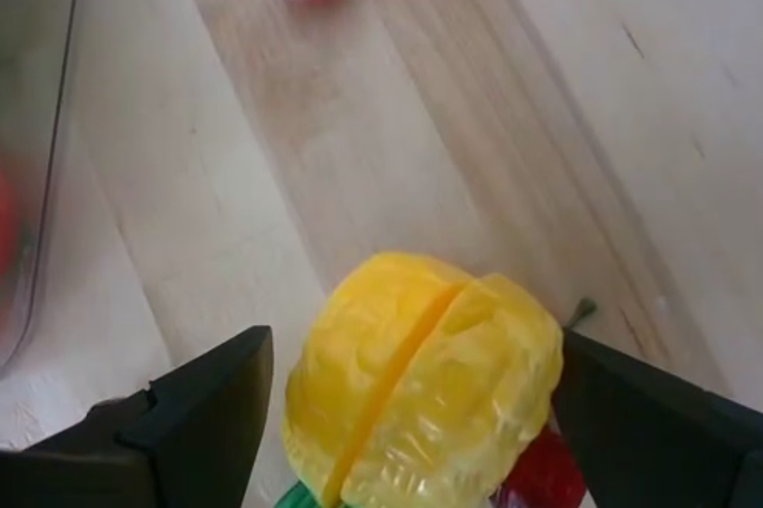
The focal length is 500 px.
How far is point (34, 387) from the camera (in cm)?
14.1
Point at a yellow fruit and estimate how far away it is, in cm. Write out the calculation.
Pixel: (421, 387)
Edge pixels: (287, 387), (549, 415)
Size in pixels = sqrt((549 - 287)^2 + (415 - 387)^2) = 263 px
Physical size ≈ 4.9 cm
Distance from the camera = focal length * physical size / size in pixels = 500 * 4.9 / 263 = 9.3 cm
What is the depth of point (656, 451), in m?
0.071
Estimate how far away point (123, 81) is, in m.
0.142
